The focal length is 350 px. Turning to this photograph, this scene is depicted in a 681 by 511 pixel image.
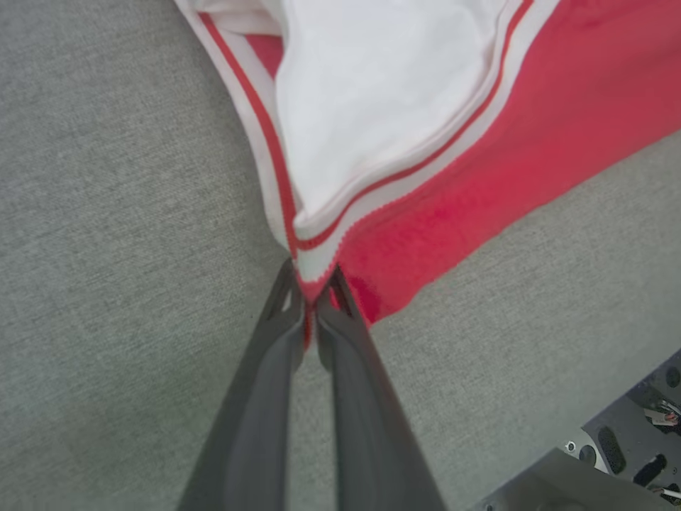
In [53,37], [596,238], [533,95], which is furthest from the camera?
[596,238]

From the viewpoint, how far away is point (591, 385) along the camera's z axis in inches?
6.98

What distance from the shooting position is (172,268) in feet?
0.38

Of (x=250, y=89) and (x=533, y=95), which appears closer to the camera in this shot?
(x=250, y=89)

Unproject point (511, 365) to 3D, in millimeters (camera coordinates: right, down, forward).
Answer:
(74, 48, 161)

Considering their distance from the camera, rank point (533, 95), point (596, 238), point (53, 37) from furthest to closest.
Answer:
1. point (596, 238)
2. point (533, 95)
3. point (53, 37)

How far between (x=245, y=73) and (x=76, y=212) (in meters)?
0.08

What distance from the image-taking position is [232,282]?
0.399ft

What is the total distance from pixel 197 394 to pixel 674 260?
240 millimetres

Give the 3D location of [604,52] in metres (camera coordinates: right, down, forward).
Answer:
(0.118, -0.091, 0.160)

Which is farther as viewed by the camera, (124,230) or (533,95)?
(533,95)

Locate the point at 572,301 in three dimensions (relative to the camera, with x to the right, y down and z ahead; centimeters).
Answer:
(10.5, 2.1, 17.0)

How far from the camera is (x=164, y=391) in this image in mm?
115

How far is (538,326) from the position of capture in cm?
16.4

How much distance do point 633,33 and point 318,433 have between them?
227 millimetres

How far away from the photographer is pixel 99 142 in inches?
4.28

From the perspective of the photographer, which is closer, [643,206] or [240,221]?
[240,221]

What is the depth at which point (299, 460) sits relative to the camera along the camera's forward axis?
0.425ft

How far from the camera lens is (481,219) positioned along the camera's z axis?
0.15m

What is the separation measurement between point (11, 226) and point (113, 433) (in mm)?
79

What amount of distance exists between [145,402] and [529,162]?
0.18 meters

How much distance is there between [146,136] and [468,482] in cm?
19.3

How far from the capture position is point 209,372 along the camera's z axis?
120 millimetres
